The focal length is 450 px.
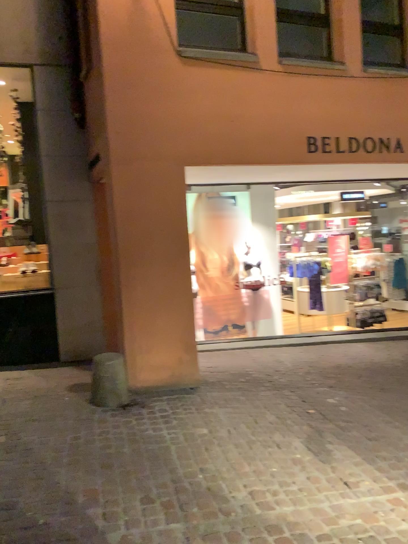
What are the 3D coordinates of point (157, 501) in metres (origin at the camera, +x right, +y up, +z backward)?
(-0.26, -1.32, -2.53)

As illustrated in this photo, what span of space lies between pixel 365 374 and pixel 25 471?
364cm

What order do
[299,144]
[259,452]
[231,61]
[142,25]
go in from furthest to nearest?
1. [299,144]
2. [231,61]
3. [142,25]
4. [259,452]

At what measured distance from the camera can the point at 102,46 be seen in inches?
160

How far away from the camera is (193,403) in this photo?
401 cm

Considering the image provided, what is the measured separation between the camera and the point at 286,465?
2.97 meters

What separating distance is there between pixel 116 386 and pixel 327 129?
345cm

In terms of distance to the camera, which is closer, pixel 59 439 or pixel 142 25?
pixel 59 439

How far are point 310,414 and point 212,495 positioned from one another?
4.88 ft

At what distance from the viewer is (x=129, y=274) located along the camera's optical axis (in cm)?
425

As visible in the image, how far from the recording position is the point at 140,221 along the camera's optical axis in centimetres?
426

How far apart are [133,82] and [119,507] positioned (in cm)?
349

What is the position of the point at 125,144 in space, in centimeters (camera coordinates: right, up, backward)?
(-72, 113, -418)

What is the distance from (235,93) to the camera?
4.58 metres

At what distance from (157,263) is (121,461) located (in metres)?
1.90

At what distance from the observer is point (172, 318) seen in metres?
4.42

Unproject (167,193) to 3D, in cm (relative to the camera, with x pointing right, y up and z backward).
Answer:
(-34, 70, -435)

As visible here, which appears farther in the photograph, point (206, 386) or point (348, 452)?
point (206, 386)

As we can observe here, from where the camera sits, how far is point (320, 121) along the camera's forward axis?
4.89 metres

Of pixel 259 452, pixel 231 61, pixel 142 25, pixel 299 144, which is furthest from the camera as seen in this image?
pixel 299 144

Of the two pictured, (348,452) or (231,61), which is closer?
(348,452)

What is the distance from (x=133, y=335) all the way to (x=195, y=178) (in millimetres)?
1737

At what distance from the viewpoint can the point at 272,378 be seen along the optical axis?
15.7 feet
